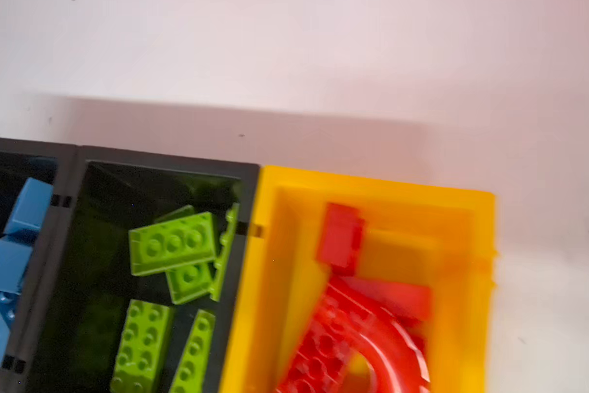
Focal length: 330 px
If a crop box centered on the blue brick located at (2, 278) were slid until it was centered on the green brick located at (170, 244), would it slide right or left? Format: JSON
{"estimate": "right"}
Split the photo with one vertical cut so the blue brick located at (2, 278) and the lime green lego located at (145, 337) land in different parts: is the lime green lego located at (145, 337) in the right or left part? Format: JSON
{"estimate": "right"}
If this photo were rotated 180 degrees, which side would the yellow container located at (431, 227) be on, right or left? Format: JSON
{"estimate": "left"}
